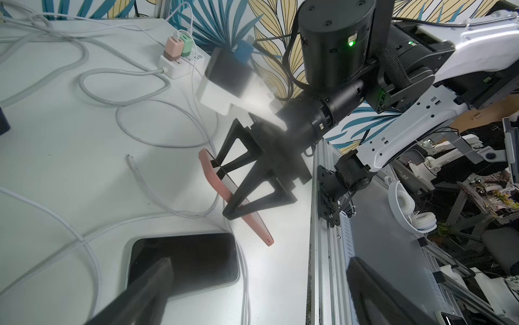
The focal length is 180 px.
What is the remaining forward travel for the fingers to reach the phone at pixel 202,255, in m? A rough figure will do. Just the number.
0.12
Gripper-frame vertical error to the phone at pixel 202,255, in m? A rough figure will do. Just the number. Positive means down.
0.15
